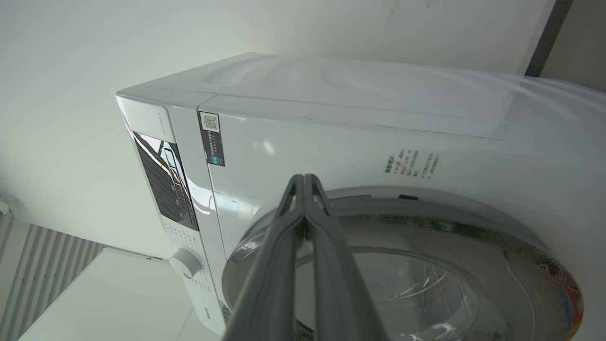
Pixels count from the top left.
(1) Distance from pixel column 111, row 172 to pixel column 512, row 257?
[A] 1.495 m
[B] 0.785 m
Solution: A
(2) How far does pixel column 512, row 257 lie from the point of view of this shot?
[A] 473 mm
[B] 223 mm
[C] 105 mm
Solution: B
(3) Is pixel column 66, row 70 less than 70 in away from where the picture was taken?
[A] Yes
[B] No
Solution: A
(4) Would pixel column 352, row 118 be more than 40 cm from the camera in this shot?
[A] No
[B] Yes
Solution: A
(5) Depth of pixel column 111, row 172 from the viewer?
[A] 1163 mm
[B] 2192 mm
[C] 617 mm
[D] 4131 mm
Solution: A
